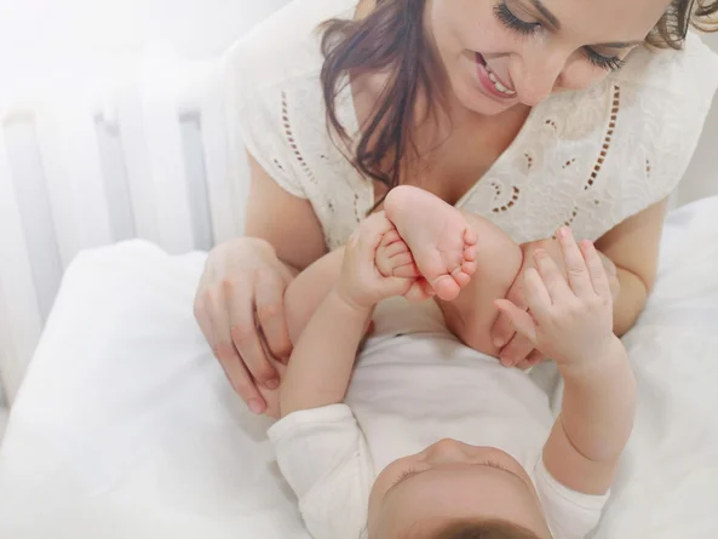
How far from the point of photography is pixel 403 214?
2.36 ft

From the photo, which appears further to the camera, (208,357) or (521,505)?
(208,357)

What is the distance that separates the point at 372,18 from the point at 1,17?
496mm

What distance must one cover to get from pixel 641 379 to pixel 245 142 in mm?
532

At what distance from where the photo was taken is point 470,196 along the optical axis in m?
0.95

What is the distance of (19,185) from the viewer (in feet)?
3.78

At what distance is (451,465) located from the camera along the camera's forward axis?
0.71 m

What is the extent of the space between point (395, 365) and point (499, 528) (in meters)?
0.27

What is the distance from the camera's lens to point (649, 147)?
0.91 meters

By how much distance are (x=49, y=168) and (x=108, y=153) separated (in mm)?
104

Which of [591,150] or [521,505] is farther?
[591,150]

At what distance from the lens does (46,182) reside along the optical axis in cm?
115

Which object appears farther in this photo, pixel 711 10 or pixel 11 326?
pixel 11 326

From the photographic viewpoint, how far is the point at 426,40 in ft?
2.80

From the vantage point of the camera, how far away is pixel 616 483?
0.75m

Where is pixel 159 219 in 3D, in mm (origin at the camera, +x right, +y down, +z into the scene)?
(-308, -77, 1214)

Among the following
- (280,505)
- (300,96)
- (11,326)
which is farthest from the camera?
(11,326)

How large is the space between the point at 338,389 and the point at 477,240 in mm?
206

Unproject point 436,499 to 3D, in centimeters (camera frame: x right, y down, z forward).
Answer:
(7, 20, 67)

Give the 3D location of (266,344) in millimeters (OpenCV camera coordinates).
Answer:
(-98, 80, 837)

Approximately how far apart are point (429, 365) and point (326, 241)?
0.86 ft

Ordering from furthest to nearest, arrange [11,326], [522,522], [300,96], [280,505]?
[11,326] → [300,96] → [280,505] → [522,522]

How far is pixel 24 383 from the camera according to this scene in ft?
2.78
